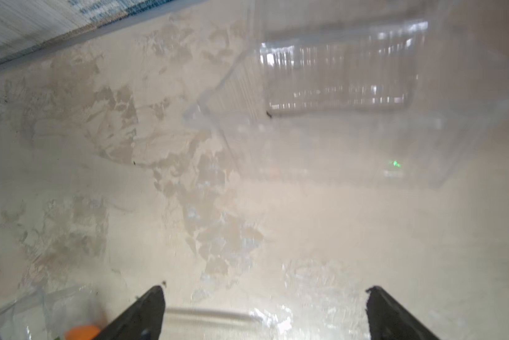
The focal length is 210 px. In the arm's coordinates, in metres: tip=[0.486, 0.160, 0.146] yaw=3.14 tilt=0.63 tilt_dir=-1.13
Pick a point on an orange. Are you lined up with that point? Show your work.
Orange: at (78, 336)
Spot straight below the gripper: (304, 249)
Error right in the image ≈ -0.275 m
Error up in the image ≈ -0.109 m
Image right, in the arm's axes = (cos(yaw), sin(yaw)) = (cos(3.14), sin(3.14)) = (-1.000, 0.002)
Image up, in the arm's axes = (-sin(yaw), cos(yaw)) = (-0.002, -1.000)
Move = error right · image right + error up · image up = -0.275 · (-1.000, 0.002) + (-0.109) · (-0.002, -1.000) = (0.275, 0.108) m
Target = tip + move = (0.486, 0.160) + (0.275, 0.108) = (0.761, 0.268) m
Distance to move = √(0.275² + 0.108²) = 0.295 m
Lined up (within 0.02 m)? 0.295 ≥ 0.02, so no
